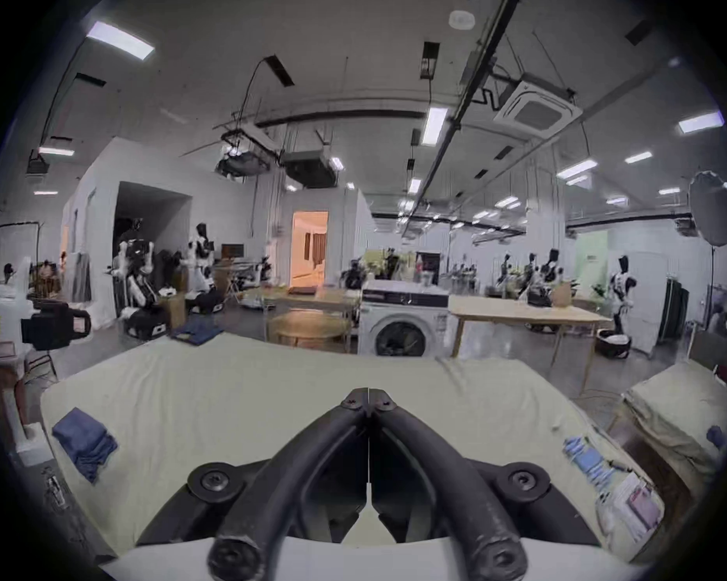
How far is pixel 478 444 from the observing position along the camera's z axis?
456mm

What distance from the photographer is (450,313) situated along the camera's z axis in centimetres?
138.3

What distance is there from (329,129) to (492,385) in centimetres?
777.5

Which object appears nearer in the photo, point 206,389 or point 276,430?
point 276,430

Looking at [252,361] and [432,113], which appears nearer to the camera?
[252,361]

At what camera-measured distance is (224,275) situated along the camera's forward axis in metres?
4.079

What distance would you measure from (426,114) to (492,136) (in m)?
4.192

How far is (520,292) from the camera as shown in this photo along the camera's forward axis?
177.52 inches

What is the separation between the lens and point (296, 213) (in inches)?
249.99

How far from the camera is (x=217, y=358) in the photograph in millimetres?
828

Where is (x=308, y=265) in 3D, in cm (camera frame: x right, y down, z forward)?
(-180.6, -83.3, 716.7)

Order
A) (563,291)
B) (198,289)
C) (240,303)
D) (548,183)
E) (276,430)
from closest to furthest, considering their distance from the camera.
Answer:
(276,430), (563,291), (198,289), (240,303), (548,183)

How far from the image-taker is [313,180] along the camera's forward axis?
5635 millimetres

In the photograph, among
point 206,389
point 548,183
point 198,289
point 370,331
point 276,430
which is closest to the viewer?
point 276,430

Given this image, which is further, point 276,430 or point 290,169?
point 290,169

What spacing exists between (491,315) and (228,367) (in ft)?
5.055

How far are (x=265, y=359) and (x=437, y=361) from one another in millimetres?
807

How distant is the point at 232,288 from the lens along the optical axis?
4.203 m

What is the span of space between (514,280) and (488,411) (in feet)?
20.588

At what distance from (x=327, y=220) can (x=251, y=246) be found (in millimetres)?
2360

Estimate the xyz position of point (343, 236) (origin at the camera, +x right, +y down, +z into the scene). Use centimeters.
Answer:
(-58.4, -156.8, 635.3)

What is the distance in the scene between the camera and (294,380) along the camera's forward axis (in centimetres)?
77.9

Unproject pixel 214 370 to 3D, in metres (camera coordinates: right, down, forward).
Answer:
(-0.607, 0.320, 0.731)
